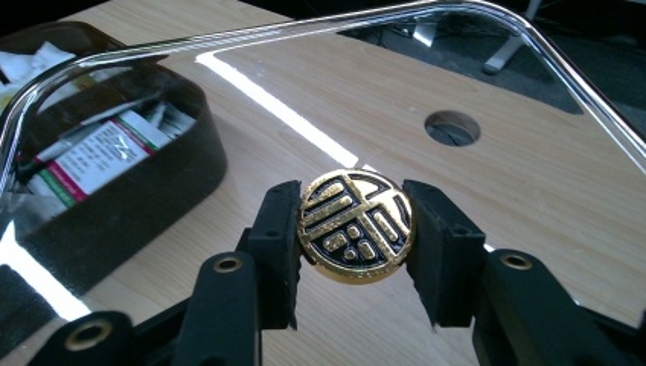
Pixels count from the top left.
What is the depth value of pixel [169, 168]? 22 cm
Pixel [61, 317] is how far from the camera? 20 cm
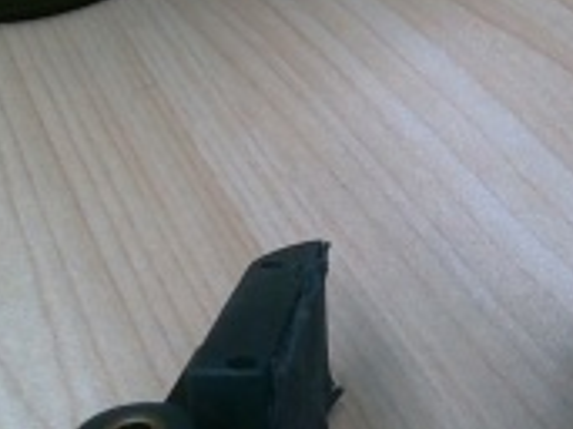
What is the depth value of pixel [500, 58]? 14 cm
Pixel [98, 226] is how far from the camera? 13 cm
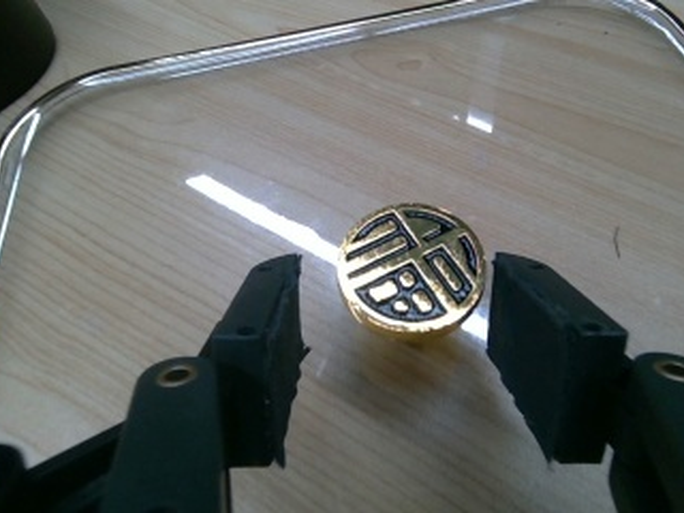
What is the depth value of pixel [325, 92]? 18 cm
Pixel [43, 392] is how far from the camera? 13 cm
